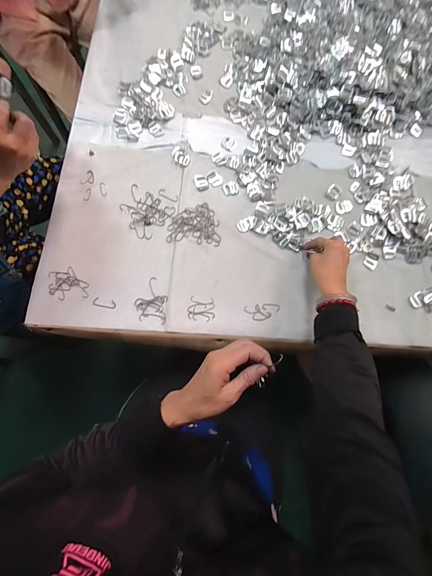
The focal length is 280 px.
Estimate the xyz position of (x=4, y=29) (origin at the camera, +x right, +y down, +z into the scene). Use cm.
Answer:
(-63.8, -78.0, 83.3)

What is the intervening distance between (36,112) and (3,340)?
1085 millimetres

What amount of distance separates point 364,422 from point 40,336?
1319 mm

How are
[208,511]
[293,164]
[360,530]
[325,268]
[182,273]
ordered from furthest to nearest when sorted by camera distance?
1. [293,164]
2. [182,273]
3. [325,268]
4. [208,511]
5. [360,530]

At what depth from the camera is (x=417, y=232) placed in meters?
0.573

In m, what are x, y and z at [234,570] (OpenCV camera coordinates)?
(0.016, 0.256, 0.251)

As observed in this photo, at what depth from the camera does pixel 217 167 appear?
603mm

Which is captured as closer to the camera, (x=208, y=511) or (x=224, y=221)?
(x=208, y=511)

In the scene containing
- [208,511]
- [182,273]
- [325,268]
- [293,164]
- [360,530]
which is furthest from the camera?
[293,164]

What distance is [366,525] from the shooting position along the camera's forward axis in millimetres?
234

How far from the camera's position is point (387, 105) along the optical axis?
0.625 m

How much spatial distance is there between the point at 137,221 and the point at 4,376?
117.7cm

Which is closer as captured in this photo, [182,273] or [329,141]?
[182,273]

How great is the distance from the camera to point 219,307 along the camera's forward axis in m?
0.524

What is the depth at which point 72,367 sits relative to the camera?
1312 mm

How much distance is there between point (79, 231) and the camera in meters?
0.552

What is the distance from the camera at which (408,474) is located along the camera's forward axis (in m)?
0.570

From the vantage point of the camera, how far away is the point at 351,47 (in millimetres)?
629

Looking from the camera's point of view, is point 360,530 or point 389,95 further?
point 389,95

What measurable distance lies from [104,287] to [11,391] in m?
1.145

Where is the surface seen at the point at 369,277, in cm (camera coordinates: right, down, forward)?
(30.8, -2.1, 55.3)

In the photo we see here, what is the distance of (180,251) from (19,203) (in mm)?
452

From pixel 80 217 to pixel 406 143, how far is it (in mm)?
742
